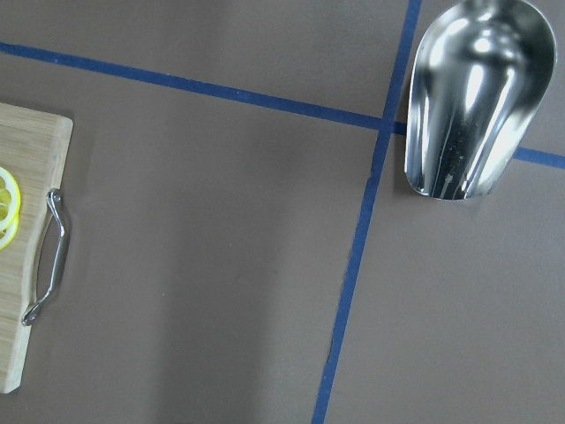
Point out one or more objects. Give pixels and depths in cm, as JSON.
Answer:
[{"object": "metal scoop", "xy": [476, 88], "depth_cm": 30.2}]

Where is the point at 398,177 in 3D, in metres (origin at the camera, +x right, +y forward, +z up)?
(0.094, 0.333, 0.027)

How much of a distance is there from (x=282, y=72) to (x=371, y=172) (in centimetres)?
11.0

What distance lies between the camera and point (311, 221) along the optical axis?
1.111 feet

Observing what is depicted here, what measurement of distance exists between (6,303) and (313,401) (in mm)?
270

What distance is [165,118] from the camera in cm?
34.5

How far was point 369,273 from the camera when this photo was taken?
336 millimetres

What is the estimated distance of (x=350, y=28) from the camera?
33.3 cm

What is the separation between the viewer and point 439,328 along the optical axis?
33.3cm

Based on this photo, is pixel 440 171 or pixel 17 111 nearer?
pixel 440 171

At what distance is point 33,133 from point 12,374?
0.673 feet

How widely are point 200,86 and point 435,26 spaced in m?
0.188

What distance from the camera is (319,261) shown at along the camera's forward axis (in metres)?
0.339

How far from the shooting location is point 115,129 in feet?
1.142

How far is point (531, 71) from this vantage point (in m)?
0.293

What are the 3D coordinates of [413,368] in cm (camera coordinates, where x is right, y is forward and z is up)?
(10.7, 33.5, -13.0)

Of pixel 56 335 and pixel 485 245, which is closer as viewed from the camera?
pixel 485 245

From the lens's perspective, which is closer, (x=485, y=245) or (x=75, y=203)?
(x=485, y=245)
